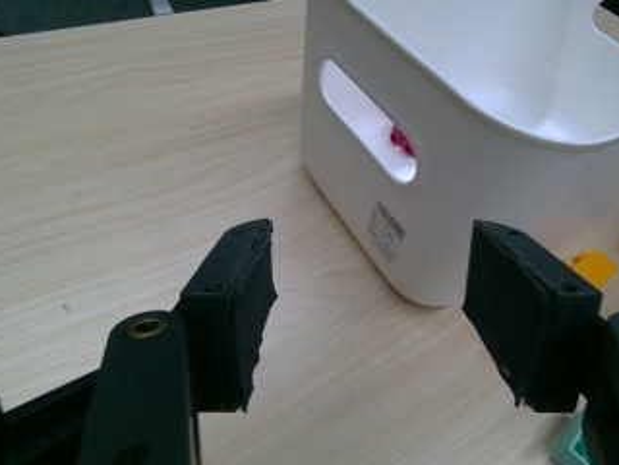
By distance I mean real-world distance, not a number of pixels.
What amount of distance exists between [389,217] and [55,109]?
0.283 meters

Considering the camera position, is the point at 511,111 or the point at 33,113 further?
the point at 511,111

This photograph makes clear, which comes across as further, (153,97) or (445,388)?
(153,97)

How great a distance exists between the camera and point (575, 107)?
0.350 m

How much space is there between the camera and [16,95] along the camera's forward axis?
345mm

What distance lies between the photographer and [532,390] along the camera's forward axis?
7.3 cm

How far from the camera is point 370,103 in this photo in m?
0.332

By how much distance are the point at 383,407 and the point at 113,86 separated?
329mm

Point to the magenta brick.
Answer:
(401,142)

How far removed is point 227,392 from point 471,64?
367 millimetres

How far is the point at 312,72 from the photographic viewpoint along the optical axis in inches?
9.47

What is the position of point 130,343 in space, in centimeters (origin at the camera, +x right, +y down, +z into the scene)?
(-2.8, 1.7, 6.7)

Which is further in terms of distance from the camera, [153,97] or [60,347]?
[153,97]

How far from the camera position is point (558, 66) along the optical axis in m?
0.354

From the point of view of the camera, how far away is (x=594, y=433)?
0.209 feet

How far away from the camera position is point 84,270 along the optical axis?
0.259 meters

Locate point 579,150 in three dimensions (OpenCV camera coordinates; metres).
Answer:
(0.093, -0.028, 0.138)

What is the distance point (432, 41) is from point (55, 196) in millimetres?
293
